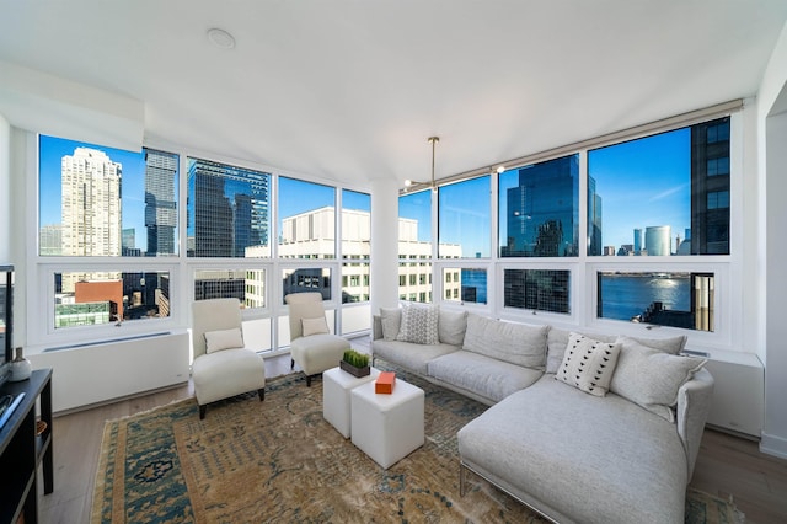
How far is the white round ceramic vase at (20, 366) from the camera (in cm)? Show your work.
Endpoints: (21, 346), (19, 381)
True span ≈ 21.2 cm
Span in pixels = √((21 - 19)² + (381 - 346)²) = 35 px
Focal length ≈ 290 px
Distance from the camera = focal length · true span / span in pixels = 290 · 21.2 / 35 = 175.7 cm
